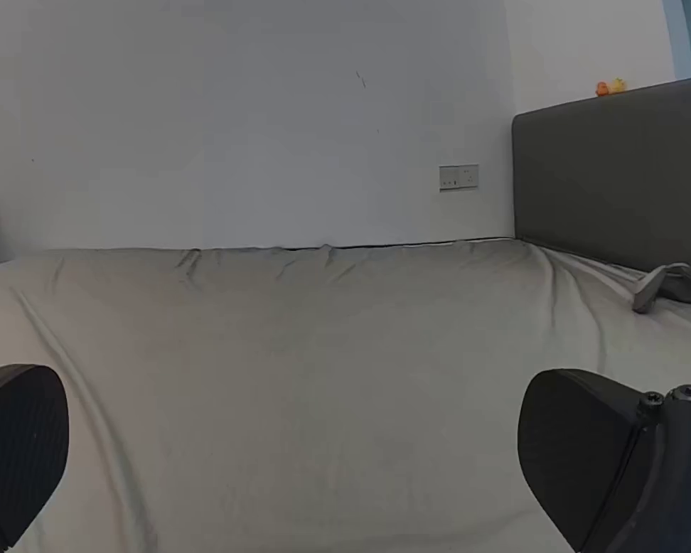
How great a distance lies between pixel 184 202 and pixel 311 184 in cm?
49.0

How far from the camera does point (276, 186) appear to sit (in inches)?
57.53

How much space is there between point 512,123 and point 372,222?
728 millimetres

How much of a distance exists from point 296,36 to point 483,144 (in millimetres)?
875

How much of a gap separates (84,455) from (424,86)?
5.099 feet

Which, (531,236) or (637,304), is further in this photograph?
(531,236)

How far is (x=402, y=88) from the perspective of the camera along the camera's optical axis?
143.7cm

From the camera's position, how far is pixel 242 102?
1.354 meters

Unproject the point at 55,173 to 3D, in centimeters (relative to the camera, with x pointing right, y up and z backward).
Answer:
(-115.7, 35.5, -129.6)

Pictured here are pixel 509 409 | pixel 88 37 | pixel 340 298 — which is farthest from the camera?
pixel 88 37

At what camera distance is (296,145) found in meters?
1.432

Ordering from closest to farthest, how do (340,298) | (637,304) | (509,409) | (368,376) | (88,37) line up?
1. (509,409)
2. (368,376)
3. (637,304)
4. (340,298)
5. (88,37)

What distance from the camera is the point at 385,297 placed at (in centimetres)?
100.7

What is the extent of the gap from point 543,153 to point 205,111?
1.266m

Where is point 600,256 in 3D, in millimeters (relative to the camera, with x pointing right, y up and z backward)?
(790, 18, -1118)

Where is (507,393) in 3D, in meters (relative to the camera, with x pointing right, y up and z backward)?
(0.238, -0.181, -0.566)

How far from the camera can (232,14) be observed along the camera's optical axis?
1250 millimetres

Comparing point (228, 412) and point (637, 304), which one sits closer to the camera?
point (228, 412)

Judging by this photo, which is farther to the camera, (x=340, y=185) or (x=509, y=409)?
(x=340, y=185)

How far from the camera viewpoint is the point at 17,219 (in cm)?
131.7

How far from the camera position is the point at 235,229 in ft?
4.852

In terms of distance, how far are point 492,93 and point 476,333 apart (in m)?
1.169

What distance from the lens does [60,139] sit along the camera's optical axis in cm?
126.3
